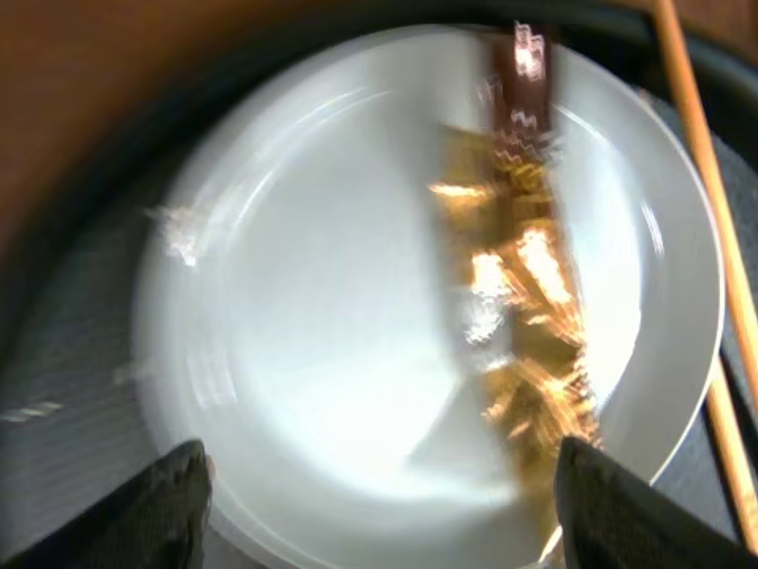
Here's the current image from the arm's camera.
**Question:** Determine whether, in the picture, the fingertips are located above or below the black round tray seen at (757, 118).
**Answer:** The fingertips appear below the black round tray seen at (757, 118) in the picture.

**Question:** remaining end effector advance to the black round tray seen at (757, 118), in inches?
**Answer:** Close to 4.7 inches.

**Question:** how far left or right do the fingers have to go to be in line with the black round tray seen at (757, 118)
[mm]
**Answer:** Just about 133 millimeters to the right.

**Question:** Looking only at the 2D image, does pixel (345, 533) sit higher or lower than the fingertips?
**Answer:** Pixel (345, 533) is lower in the 2D image.

